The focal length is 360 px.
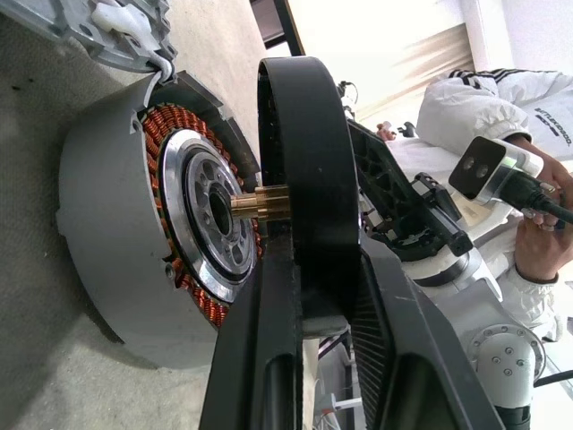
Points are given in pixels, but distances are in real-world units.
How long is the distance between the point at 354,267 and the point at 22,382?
8.2 cm

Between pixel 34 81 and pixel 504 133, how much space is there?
77.3cm

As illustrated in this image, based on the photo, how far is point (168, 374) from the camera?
0.421 feet

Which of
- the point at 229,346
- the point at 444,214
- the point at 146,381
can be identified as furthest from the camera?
the point at 444,214

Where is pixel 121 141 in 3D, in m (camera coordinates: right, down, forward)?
(-0.047, -0.022, 0.099)

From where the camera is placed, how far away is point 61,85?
11.3 cm

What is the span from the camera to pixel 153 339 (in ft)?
0.356

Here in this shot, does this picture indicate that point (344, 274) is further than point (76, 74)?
No

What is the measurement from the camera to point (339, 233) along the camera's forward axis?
3.02 inches

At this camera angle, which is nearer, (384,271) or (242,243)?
(384,271)

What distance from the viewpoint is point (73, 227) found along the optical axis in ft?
0.318

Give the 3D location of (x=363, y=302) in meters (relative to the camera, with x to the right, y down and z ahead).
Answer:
(0.016, 0.018, 0.074)

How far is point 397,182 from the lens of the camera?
19.5 centimetres

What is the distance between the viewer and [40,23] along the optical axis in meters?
0.077

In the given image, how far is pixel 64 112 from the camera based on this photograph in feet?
0.366

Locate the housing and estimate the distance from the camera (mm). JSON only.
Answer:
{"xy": [117, 260], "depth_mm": 97}

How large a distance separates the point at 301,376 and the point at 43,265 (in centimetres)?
7.6

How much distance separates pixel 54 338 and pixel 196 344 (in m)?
0.039
